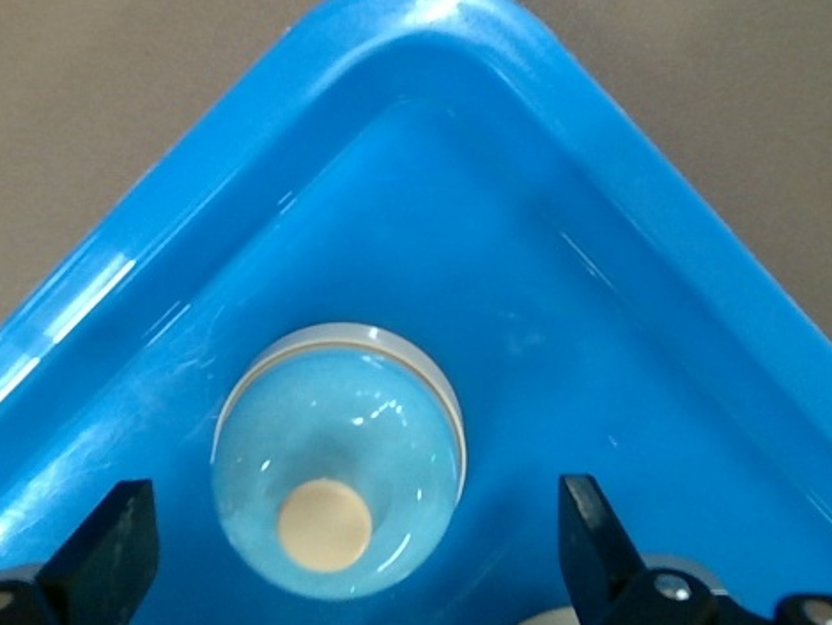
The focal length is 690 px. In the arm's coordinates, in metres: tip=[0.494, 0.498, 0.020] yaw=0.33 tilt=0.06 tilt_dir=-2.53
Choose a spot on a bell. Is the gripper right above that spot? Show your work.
Bell: at (340, 459)
Spot straight below the gripper: (357, 489)
Offset right in the picture ≈ -0.002 m
Offset up in the picture ≈ 0.013 m
Picture right, in the arm's axes = (cos(yaw), sin(yaw)) = (cos(0.33), sin(0.33)) = (0.946, 0.324)
Picture up, in the arm's axes = (-sin(yaw), cos(yaw)) = (-0.324, 0.946)
Move = offset right * picture right + offset up * picture up = -0.002 * (0.946, 0.324) + 0.013 * (-0.324, 0.946) = (-0.006, 0.012) m
New position = tip + move = (0.494, 0.498) + (-0.006, 0.012) = (0.488, 0.510) m
Distance to move = sqrt((-0.006)^2 + 0.012^2) = 0.013 m
Lined up (within 0.02 m)? 0.013 < 0.02, so yes
